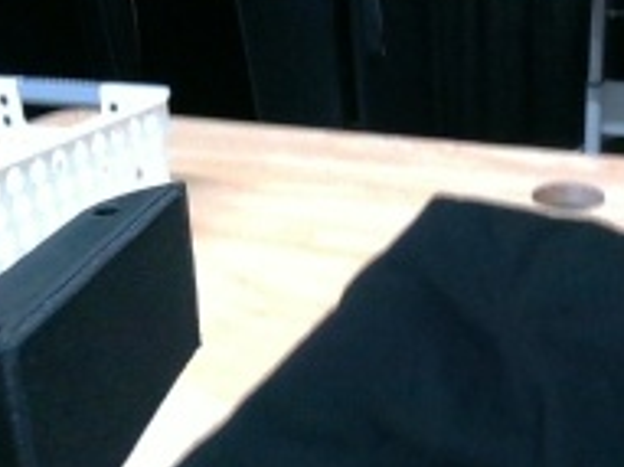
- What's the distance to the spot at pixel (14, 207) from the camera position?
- ~40.3cm.
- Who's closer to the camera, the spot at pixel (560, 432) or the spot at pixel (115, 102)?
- The spot at pixel (560, 432).
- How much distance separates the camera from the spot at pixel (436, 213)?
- ~38.0cm.
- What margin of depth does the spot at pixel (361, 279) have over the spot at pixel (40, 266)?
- ~25.8cm.
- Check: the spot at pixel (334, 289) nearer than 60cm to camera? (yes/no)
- Yes.
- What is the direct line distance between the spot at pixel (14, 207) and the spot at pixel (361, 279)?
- ~19.2cm.
